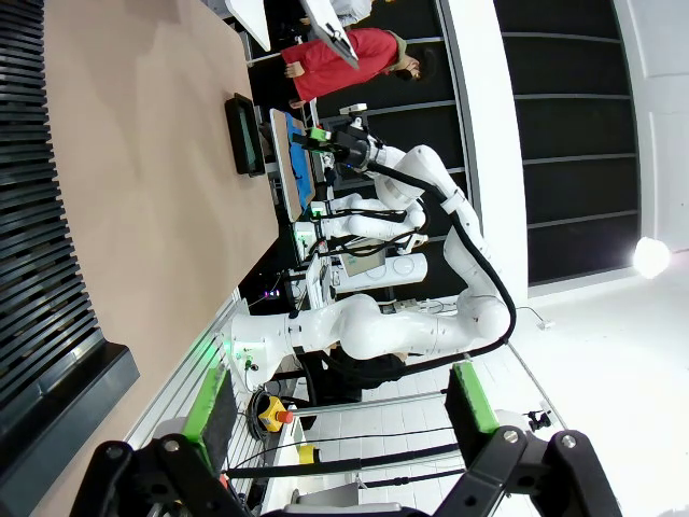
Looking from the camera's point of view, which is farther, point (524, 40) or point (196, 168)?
point (524, 40)

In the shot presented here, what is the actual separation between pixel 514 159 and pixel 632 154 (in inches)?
85.42

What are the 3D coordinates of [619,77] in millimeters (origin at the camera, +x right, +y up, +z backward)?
(4034, 2742, -4216)

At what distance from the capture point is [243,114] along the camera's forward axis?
833 mm

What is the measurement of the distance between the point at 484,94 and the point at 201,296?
15.662 ft

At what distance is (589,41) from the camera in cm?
408.8

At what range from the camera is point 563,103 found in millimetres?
4434

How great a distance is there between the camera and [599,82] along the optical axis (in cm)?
427.9

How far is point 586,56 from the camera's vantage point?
4.172m

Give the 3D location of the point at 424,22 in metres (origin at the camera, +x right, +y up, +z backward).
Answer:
(1.025, 3.081, -4.234)

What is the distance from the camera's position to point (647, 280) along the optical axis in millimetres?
4726

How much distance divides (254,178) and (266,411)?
637mm

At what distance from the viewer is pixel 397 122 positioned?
467.3 centimetres

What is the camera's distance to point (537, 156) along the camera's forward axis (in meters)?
4.699

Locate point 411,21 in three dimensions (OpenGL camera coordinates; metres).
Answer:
(0.858, 3.082, -4.233)

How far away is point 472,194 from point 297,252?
3.535m

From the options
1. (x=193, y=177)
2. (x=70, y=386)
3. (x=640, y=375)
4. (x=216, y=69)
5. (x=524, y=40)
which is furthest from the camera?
(x=524, y=40)

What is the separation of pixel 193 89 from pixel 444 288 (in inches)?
204.89

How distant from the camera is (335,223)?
6.912 ft

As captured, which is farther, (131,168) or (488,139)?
(488,139)

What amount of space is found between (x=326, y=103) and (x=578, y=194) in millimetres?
3717

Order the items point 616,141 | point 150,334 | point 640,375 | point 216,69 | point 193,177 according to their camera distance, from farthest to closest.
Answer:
1. point 616,141
2. point 640,375
3. point 216,69
4. point 193,177
5. point 150,334

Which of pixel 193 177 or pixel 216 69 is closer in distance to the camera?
pixel 193 177
